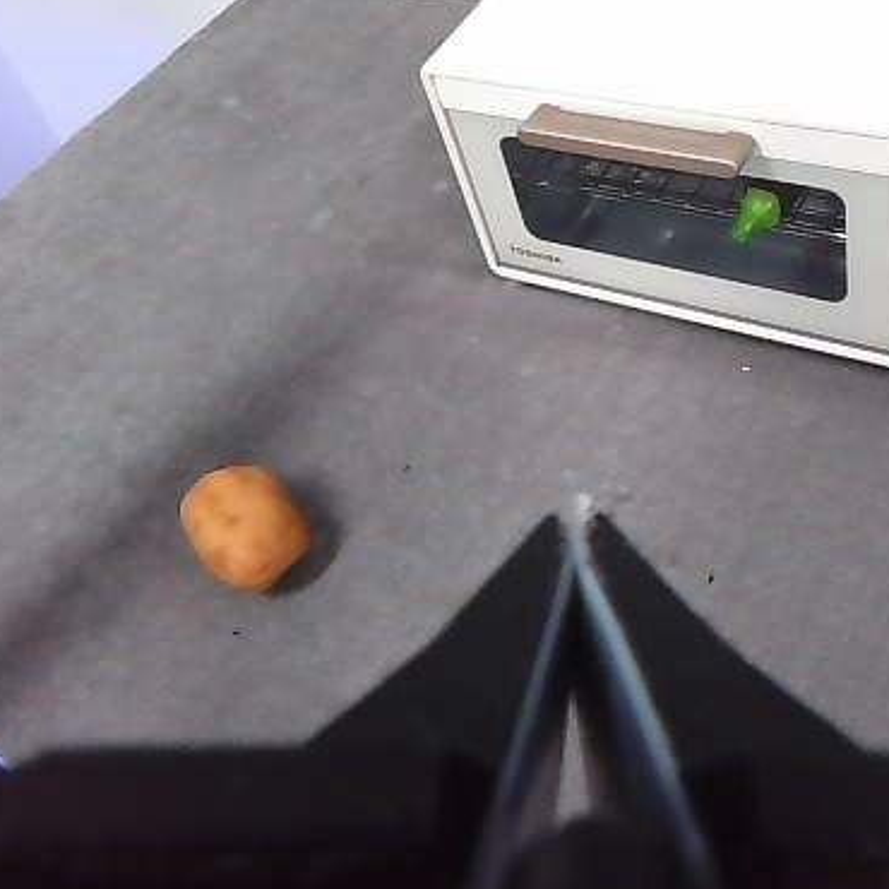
Report the depth value at the round brown potato at (x=241, y=520).
=> Close to 0.628 m.
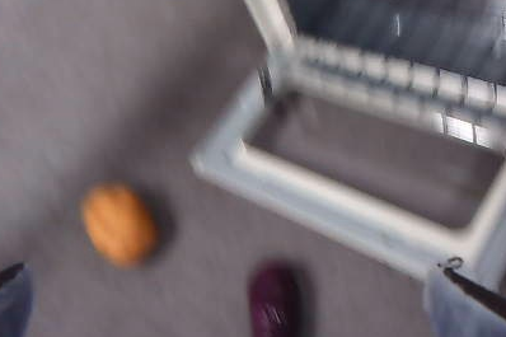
Report the depth value at the round brown potato at (x=120, y=225).
=> Close to 0.543 m.
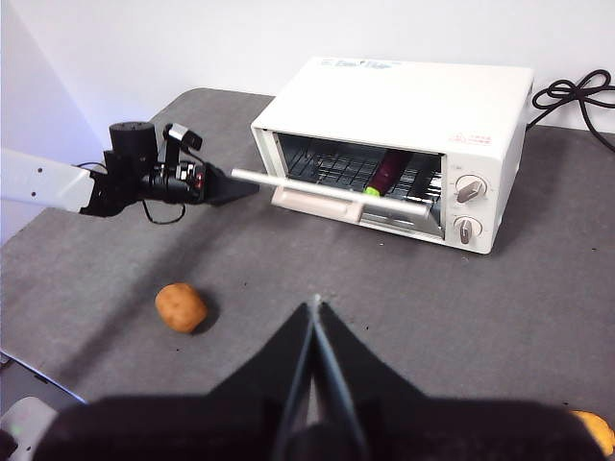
Report the depth value at the round brown potato at (x=180, y=306).
=> Close to 0.626 m.
